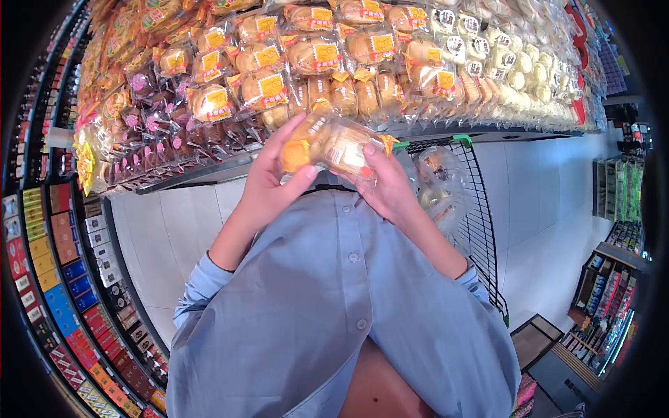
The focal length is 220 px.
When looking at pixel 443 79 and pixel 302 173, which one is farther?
pixel 443 79

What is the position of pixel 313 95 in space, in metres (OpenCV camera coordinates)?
(-0.034, -0.208, 0.368)

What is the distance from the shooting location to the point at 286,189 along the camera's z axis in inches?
9.94

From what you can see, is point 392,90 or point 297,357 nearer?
point 297,357

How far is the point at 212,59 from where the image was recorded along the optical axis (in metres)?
0.276

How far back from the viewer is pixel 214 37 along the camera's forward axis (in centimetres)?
26.9

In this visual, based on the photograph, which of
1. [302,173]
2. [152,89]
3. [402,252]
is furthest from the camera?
[152,89]

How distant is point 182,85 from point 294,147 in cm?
36.8

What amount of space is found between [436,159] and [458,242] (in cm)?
39.1

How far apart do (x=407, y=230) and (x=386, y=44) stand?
1.067 ft

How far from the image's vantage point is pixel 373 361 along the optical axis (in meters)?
0.157

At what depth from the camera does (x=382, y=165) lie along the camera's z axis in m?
0.278

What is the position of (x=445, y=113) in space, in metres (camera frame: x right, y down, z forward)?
(0.295, -0.237, 0.462)

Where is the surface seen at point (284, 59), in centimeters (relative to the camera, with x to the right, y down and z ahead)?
(-8.3, -25.7, 30.9)

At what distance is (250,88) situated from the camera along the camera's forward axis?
30.4 centimetres

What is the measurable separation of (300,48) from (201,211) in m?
1.548

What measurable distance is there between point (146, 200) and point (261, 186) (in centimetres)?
170.4

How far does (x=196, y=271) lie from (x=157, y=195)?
1.522m

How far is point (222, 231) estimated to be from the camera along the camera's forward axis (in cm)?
28.9

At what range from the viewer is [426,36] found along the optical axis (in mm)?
337

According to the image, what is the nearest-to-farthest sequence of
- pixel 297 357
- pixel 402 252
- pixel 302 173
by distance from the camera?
1. pixel 297 357
2. pixel 302 173
3. pixel 402 252

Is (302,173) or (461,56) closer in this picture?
(302,173)

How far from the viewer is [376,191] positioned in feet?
1.065
